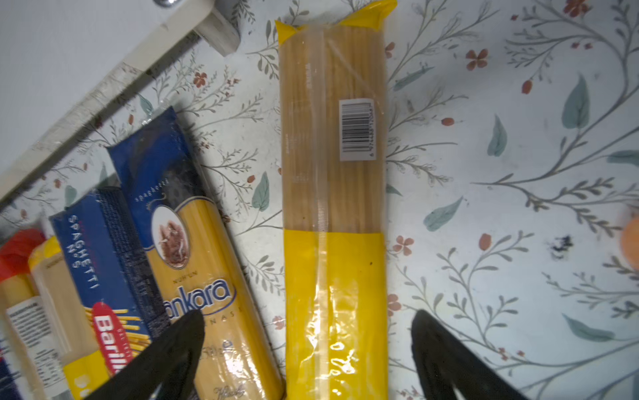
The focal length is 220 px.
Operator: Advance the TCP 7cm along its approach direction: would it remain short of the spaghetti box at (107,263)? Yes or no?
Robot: yes
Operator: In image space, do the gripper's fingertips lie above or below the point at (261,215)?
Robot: below
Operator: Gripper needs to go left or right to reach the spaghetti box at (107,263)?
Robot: left
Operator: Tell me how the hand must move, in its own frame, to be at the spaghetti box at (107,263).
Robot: 18.3cm left; 5.8cm down; 9.8cm forward
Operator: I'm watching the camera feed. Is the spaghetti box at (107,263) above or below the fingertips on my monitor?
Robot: above
